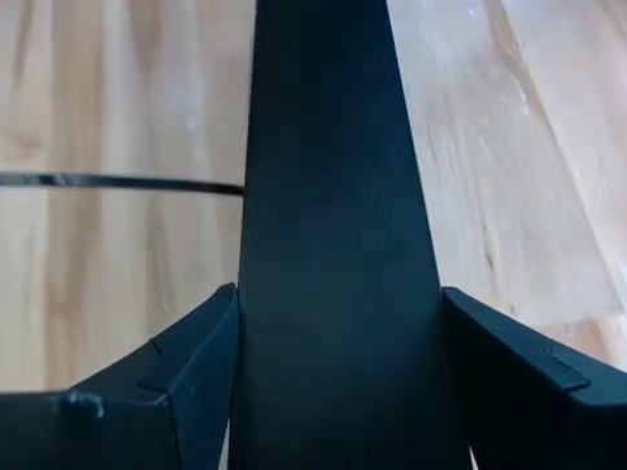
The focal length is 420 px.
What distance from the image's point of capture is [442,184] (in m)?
0.210

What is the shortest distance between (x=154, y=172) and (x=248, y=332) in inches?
6.27

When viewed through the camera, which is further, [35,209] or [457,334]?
[35,209]

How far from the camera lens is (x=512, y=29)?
0.236 meters

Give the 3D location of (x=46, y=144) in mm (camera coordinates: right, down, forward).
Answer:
(-150, -51, 231)

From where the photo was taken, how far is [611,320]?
187 millimetres

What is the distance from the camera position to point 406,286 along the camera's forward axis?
9.4 cm

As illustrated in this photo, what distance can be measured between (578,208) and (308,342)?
17.4 cm

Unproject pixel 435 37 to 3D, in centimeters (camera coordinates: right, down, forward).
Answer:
(6.8, -11.0, 23.7)

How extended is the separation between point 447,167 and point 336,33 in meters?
0.103

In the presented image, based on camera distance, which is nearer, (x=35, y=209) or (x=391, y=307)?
(x=391, y=307)

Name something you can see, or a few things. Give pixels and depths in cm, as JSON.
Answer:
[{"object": "flat black strip", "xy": [327, 156], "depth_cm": 11.1}]

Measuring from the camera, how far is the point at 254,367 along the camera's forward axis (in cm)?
8.7

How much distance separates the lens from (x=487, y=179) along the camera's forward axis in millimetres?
210

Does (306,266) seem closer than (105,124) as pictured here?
Yes

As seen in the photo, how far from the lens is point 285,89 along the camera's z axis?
0.405 ft

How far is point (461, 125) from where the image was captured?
0.219 metres
